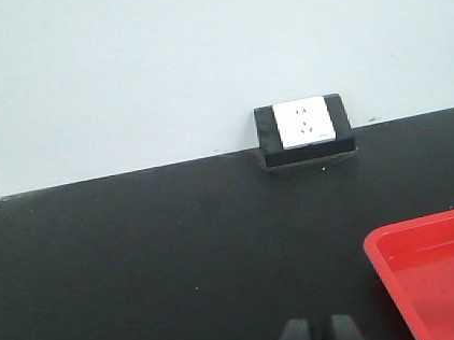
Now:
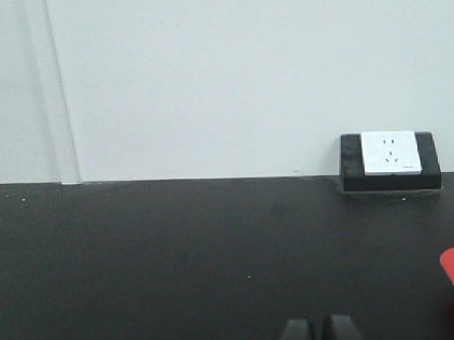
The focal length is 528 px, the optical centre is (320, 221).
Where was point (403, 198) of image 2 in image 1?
[323, 168]
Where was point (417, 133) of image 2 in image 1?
[327, 97]
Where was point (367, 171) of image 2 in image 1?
[285, 146]
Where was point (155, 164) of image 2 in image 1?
[72, 166]
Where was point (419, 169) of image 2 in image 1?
[333, 135]
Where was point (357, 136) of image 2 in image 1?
[270, 108]
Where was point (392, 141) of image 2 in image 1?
[304, 110]
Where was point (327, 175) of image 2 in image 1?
[247, 150]
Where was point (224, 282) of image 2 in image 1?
[174, 297]
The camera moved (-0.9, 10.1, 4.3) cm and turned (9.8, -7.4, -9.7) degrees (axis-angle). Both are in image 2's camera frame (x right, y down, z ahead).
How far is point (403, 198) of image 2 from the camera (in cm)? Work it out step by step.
Match in image 1: (323, 168)
Lens distortion: small
Without the rotation = (323, 168) rotated by (-9.8, 7.4, 9.7) degrees = (393, 265)
Disparity in y = 265 - 198 = 67 px
Pixels from centre = 265 - 221 = 44 px
Depth = (focal length × move down - pixels from centre × move ahead) / disparity = (528 × 10.1 - 44 × 4.3) / 67 = (5332.8 - 189.2) / 67 = 5143.6 / 67 = 76.8 cm
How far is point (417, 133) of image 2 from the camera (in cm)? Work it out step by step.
Match in image 1: (327, 97)
Lens distortion: small
Without the rotation = (327, 97) rotated by (-9.8, 7.4, 9.7) degrees = (408, 197)
Disparity in y = 197 - 133 = 64 px
Pixels from centre = 197 - 221 = -24 px
Depth = (focal length × move down - pixels from centre × move ahead) / disparity = (528 × 10.1 - (-24) × 4.3) / 64 = (5332.8 - (-103.2)) / 64 = 5436 / 64 = 84.9 cm
